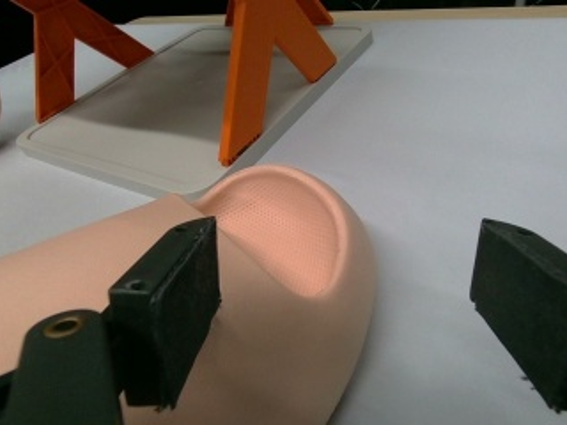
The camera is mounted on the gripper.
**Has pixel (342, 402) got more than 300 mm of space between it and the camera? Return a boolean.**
False

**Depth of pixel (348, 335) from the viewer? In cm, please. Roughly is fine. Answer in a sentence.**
Measured from the camera, pixel (348, 335) is 13 cm away.

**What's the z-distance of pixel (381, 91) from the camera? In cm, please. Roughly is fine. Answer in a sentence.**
Relative to the camera, pixel (381, 91) sits at a depth of 29 cm.

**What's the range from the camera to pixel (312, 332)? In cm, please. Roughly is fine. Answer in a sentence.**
From the viewpoint of this photo, pixel (312, 332) is 12 cm away.

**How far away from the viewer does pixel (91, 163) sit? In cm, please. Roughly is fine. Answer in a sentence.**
Pixel (91, 163) lies at roughly 29 cm from the camera.

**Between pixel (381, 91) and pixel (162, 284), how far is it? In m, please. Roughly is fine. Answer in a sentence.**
Pixel (162, 284) and pixel (381, 91) sit about 0.27 m from each other.

